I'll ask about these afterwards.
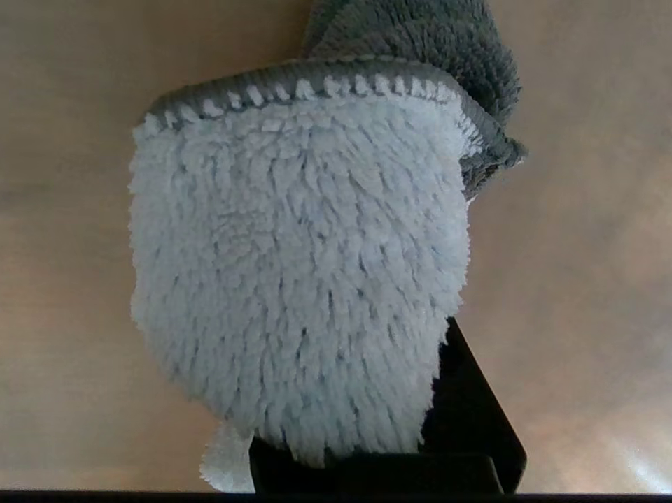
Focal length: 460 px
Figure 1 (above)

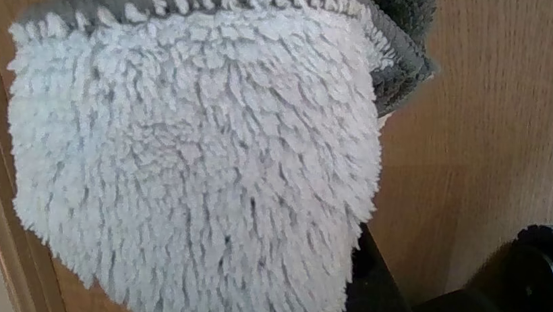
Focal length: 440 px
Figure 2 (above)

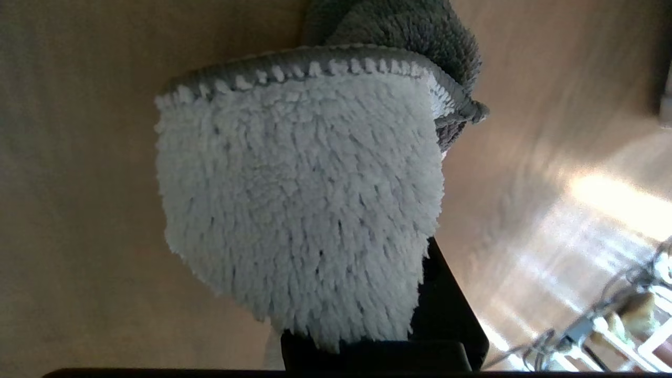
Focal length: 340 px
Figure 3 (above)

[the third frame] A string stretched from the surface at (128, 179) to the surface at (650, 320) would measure 65.0 in.
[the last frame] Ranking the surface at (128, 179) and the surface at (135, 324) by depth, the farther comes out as the surface at (135, 324).
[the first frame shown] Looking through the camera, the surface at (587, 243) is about 9.3 in away.
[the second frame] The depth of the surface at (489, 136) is 18.9 in.
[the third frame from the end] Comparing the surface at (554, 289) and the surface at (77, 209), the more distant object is the surface at (554, 289).
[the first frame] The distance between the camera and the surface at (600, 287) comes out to 10.3 in.
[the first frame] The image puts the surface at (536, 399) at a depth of 12.0 in.
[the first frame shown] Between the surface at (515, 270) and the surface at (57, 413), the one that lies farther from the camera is the surface at (515, 270).
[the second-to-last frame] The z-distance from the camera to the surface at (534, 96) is 18.3 in.
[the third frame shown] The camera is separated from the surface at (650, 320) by 46.9 in.
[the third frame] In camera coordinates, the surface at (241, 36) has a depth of 5.1 in.
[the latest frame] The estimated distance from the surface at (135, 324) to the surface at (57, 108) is 4.3 in.
